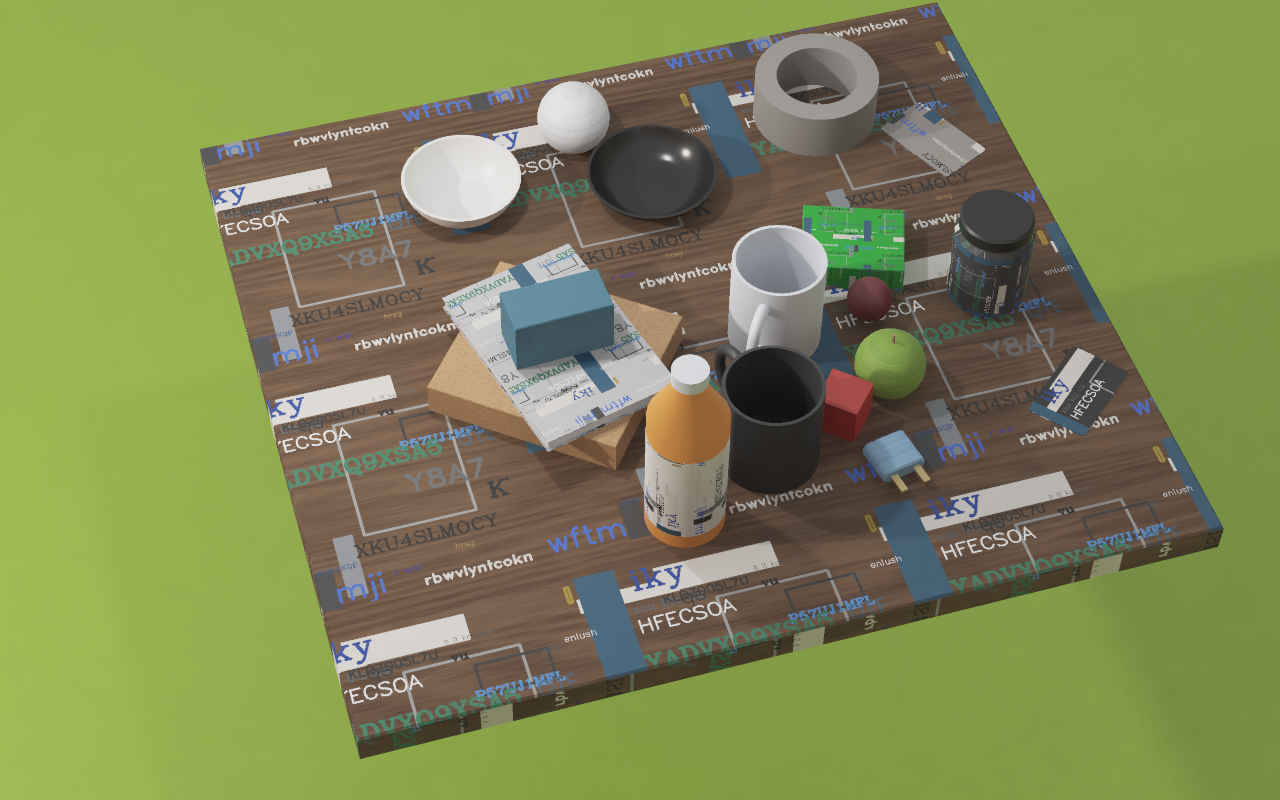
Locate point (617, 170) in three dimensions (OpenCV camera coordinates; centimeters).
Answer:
(-2.1, -21.2, 236.6)

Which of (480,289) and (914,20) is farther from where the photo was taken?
(914,20)

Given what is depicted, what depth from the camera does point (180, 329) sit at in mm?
3162

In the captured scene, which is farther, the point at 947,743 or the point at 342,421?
the point at 947,743

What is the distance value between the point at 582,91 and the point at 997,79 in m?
1.240

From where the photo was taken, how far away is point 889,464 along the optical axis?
2.143 metres

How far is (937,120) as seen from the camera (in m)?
2.421

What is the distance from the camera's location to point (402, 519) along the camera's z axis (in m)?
2.121

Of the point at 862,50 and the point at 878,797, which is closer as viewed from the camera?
the point at 862,50

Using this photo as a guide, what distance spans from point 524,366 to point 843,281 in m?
0.311

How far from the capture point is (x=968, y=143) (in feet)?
7.880

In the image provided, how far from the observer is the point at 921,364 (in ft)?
7.144

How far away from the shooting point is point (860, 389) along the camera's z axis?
2165 millimetres

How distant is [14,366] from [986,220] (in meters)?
1.406

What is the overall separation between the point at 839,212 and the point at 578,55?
1.237m

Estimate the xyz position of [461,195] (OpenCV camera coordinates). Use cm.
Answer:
(-16.3, -18.7, 234.9)

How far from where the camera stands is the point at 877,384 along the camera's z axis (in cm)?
217.4
